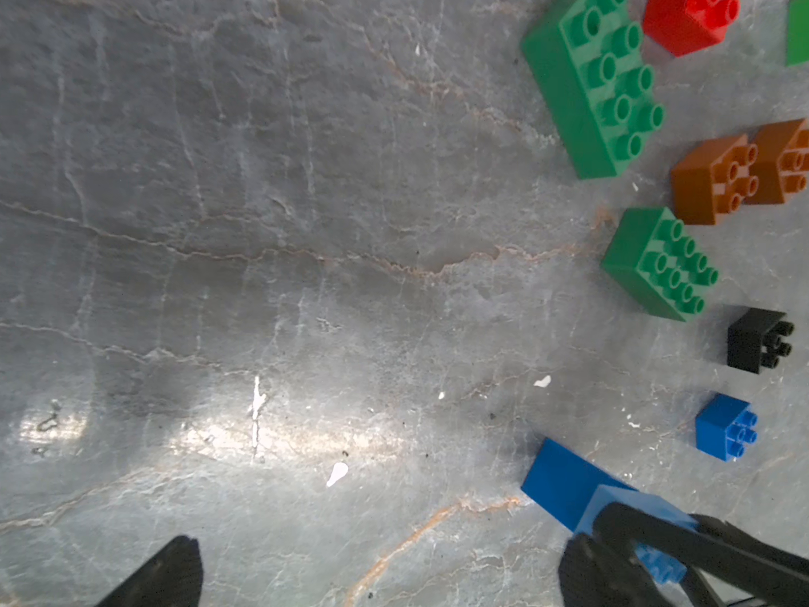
Question: How far away along the pointing direction is the black brick at (757,341) from the gripper fingertips?
A: 169 millimeters
B: 476 millimeters
C: 284 millimeters
D: 101 millimeters
Answer: A

Question: Tell me the along-axis distance from the gripper's tips to the small blue brick at (725,426).
A: 151 millimeters
B: 72 millimeters
C: 35 millimeters
D: 17 millimeters
Answer: A

Question: You're trying to reach the black brick at (757,341). Move left or right?
A: right
B: left
Answer: A

Question: what sideways move puts the gripper in line with the small blue brick at (725,426)?
A: right by 246 millimeters
B: left by 246 millimeters
Answer: A

